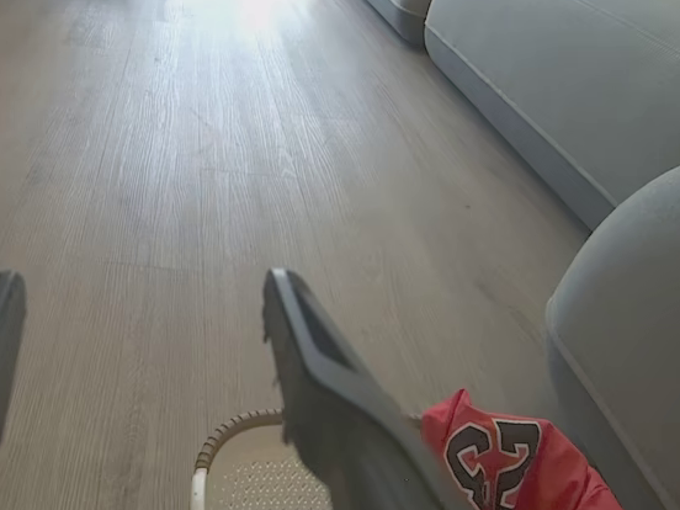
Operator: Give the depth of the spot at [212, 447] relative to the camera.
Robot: 45.1 cm
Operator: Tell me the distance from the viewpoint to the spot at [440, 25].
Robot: 172.3 cm
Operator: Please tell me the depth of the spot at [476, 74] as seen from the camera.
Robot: 152.9 cm
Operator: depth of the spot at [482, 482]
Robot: 50.8 cm
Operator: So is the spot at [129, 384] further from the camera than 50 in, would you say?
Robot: nope
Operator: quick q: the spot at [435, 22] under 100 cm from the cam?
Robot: nope
